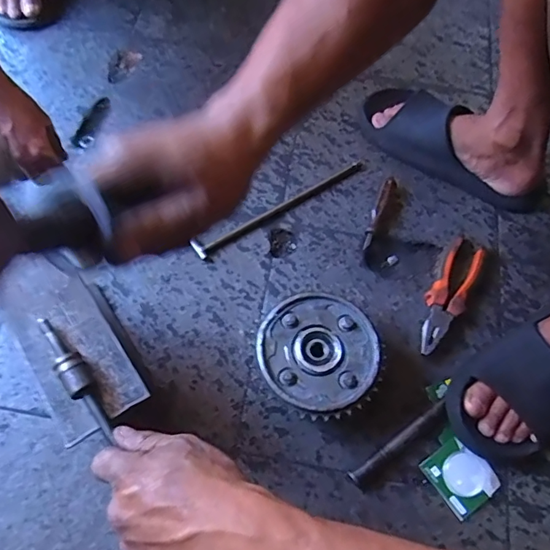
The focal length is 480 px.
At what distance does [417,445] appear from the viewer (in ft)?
1.742

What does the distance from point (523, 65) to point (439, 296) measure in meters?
0.274

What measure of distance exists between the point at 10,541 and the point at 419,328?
1.628 ft

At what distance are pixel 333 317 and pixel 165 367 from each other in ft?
0.660

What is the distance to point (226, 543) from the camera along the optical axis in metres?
0.291

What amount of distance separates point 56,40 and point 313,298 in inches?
23.17

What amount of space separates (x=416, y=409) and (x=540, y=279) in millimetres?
250

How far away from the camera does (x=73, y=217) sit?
0.238m

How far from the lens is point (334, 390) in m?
0.495

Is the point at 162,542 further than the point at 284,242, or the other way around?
the point at 284,242

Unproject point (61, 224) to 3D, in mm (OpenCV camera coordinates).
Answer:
(-103, -24, 231)

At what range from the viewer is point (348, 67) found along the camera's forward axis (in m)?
0.340

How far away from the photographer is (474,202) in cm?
66.7

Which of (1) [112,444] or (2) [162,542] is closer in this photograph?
(2) [162,542]

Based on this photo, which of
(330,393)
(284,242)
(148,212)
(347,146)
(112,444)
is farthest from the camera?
(347,146)

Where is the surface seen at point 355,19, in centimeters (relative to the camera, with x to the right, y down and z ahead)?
(5.5, -17.5, 32.8)

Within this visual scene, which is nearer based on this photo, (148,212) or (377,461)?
(148,212)

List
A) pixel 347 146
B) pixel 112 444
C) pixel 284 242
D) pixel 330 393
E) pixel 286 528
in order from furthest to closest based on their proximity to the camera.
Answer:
pixel 347 146 → pixel 284 242 → pixel 330 393 → pixel 112 444 → pixel 286 528

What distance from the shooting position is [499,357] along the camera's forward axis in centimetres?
54.5

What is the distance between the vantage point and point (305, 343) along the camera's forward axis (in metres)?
0.517

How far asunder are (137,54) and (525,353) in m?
0.691

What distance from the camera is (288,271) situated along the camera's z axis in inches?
24.27

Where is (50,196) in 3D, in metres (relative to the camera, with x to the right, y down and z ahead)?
(-0.115, -0.040, 0.245)
